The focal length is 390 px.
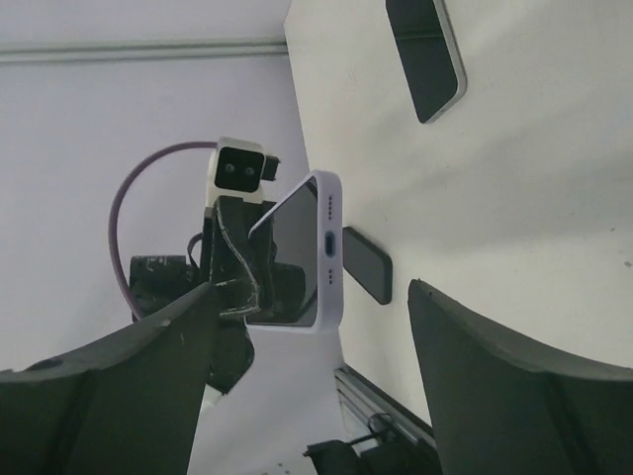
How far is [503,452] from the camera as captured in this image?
7.4 centimetres

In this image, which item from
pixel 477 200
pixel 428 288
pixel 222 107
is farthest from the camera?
pixel 222 107

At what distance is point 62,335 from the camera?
27.90 inches

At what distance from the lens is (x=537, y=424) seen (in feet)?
0.20

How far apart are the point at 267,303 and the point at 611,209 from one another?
0.698ft

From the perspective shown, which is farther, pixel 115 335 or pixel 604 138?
pixel 604 138

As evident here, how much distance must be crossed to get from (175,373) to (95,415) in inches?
1.46

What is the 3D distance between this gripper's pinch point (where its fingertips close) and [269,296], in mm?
94

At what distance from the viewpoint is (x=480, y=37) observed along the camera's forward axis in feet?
0.97

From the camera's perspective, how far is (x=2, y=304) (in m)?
0.68

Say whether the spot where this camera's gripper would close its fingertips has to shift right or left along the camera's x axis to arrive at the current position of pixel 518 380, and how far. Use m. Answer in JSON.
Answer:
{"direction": "right", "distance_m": 0.037}

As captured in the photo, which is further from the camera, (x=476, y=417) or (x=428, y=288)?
(x=428, y=288)

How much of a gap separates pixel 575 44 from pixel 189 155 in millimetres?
690

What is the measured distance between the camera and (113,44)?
0.72 metres

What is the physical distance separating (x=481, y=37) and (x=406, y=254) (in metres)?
0.24

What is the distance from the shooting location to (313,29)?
2.044 feet

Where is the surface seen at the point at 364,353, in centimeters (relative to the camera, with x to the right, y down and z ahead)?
(8.1, 19.3, 66.8)

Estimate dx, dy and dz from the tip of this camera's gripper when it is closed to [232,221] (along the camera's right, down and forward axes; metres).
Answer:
(-0.065, -0.034, 0.153)

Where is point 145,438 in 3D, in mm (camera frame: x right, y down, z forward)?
(-38, 44, 85)

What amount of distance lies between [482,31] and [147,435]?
0.34 metres

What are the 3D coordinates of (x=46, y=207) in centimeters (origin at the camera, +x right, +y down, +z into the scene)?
(-49.9, -6.5, 70.4)

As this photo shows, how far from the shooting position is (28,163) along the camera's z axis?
696 mm

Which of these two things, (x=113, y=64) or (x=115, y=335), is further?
(x=113, y=64)

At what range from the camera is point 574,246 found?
0.25 m

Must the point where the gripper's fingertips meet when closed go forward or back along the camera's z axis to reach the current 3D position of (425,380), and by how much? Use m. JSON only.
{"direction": "back", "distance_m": 0.025}

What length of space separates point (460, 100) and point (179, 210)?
0.60 metres

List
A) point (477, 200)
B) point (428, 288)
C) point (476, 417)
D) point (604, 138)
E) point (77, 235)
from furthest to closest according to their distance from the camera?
1. point (77, 235)
2. point (477, 200)
3. point (604, 138)
4. point (428, 288)
5. point (476, 417)
